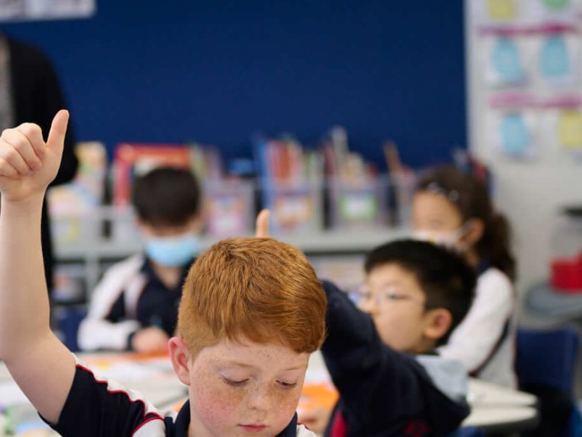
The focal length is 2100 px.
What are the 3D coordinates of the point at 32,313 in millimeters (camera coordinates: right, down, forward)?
(-256, 94, 2077)

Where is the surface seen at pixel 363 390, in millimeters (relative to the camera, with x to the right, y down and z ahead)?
(111, 262, 3208)

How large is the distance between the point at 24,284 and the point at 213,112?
783 centimetres

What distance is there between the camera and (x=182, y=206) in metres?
6.06

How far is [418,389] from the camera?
133 inches

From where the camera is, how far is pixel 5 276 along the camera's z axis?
6.66 feet

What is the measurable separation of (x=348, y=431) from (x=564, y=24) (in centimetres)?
661

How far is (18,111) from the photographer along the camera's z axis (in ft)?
19.0

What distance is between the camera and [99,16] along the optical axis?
974cm

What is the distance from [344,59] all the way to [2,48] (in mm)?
4229

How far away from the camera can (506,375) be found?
5117 millimetres

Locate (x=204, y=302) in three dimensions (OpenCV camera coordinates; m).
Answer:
(-0.09, 0.09, 2.19)

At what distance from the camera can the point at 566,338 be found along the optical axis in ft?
17.5

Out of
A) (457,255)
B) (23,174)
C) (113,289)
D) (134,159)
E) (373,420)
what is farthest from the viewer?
(134,159)

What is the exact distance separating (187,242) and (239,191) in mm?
3184

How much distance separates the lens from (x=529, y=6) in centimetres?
989

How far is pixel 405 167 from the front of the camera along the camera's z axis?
9.90 metres

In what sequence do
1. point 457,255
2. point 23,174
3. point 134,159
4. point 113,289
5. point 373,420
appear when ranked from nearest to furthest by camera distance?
point 23,174, point 373,420, point 457,255, point 113,289, point 134,159

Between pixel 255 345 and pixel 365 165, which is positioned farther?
pixel 365 165

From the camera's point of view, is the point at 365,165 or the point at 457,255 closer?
the point at 457,255

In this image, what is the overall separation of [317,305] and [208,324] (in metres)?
0.13

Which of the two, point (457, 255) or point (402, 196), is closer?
point (457, 255)

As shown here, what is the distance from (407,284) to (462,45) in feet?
19.2
